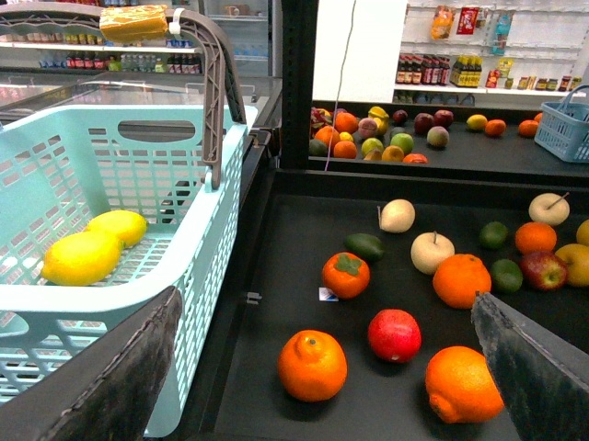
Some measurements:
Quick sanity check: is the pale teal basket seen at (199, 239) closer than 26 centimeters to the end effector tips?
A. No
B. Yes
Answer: B
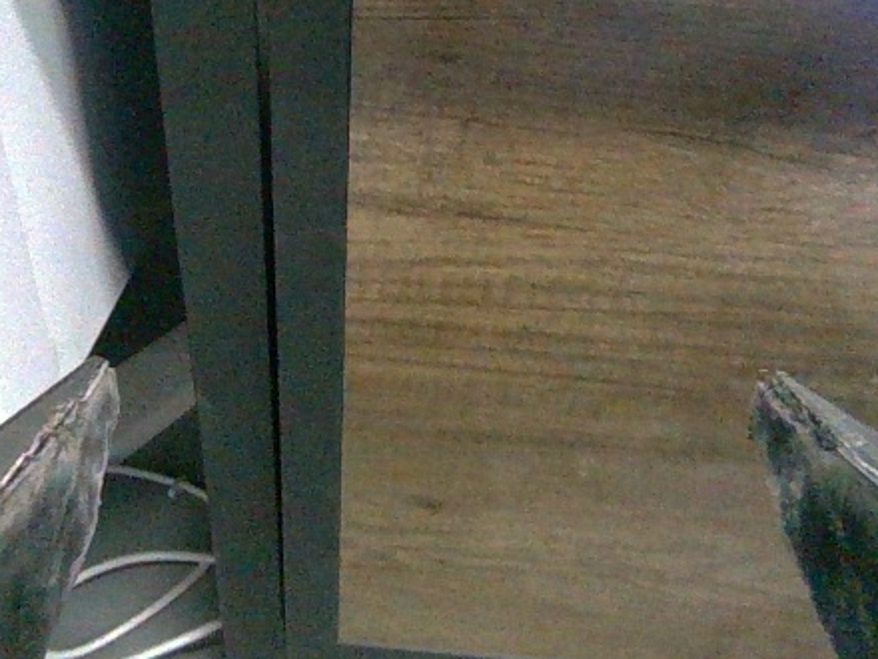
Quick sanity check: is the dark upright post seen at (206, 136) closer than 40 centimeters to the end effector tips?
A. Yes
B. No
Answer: A
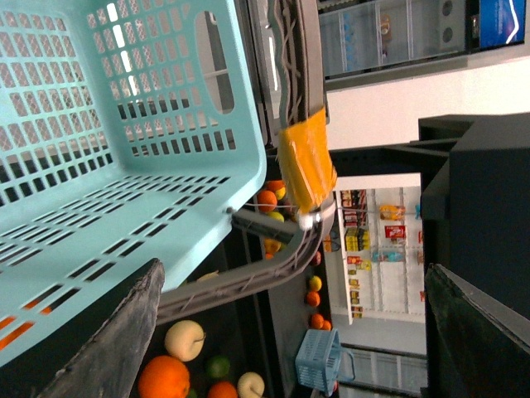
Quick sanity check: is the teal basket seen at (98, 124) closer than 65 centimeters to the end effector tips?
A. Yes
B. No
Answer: A
